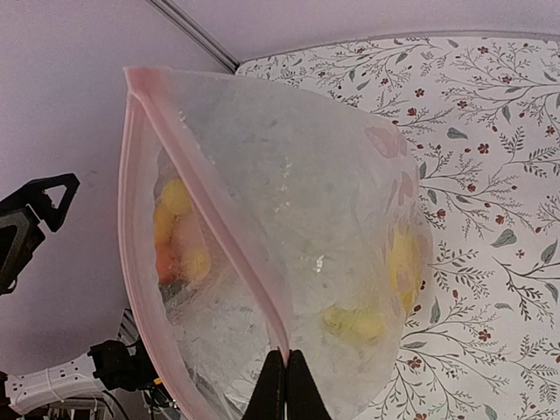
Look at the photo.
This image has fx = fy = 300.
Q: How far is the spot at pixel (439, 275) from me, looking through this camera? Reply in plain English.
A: The camera is 31.7 centimeters from the spot at pixel (439, 275).
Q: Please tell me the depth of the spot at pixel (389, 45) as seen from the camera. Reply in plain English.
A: Somewhere near 47.9 centimeters.
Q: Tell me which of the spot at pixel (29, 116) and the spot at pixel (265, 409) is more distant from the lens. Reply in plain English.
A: That would be the spot at pixel (29, 116).
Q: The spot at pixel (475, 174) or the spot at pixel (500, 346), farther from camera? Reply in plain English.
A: It's the spot at pixel (475, 174).
